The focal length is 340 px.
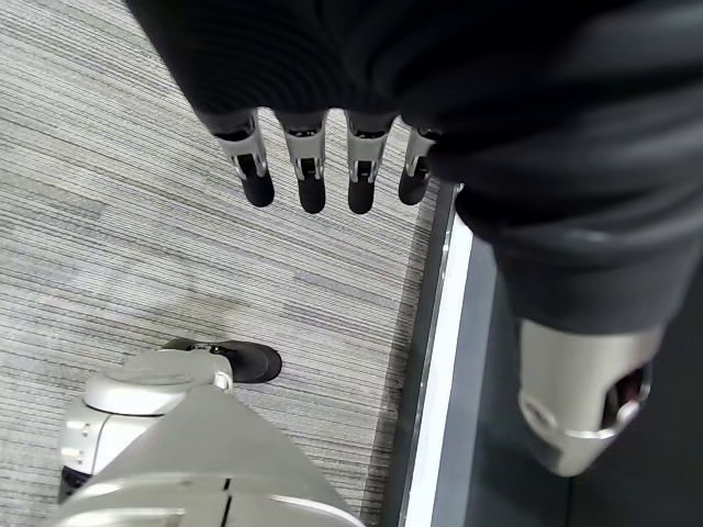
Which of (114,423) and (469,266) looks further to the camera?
(469,266)

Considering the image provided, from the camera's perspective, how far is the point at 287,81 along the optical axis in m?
0.069

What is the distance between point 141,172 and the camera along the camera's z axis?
574 millimetres

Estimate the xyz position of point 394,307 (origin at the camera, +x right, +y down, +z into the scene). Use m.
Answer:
(0.076, 0.053, 0.730)

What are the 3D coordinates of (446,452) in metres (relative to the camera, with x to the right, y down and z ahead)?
(0.145, 0.282, 0.572)

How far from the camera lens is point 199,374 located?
28.1 cm

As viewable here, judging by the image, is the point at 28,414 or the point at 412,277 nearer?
the point at 28,414

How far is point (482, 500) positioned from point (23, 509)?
2.268 ft

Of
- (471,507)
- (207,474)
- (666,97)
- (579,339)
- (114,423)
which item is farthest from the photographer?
(471,507)

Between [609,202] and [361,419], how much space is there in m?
0.684

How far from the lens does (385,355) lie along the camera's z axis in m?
0.707

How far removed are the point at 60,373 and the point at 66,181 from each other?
0.292 metres

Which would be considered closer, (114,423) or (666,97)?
(666,97)

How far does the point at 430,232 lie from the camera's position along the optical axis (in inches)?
31.11

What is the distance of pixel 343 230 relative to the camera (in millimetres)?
702

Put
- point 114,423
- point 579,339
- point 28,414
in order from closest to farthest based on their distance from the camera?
point 579,339
point 114,423
point 28,414

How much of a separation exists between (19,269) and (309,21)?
2.155 ft

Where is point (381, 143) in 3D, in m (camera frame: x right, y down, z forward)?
(0.010, -0.061, 0.149)

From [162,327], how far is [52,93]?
40.7 centimetres

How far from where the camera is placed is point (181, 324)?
566mm

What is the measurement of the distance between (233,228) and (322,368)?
304 millimetres

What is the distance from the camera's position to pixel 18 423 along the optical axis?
47.4 centimetres

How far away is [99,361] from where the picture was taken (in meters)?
0.519
